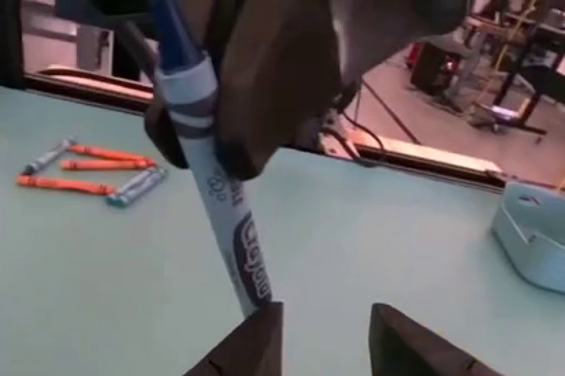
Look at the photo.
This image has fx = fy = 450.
Is the orange-red crayon at (59, 183) the wrong answer to 'which is more to the left in this image, the orange-red crayon at (59, 183) or the blue crayon at (144, 182)?' -> no
Suppose the right side of the image were blacked out. Would the blue-grey crayon at (34, 167) be hidden? -> no
Reading the scene right to left like a line of text, which comes first, the blue crayon at (144, 182) or the orange-red crayon at (59, 183)? -> the blue crayon
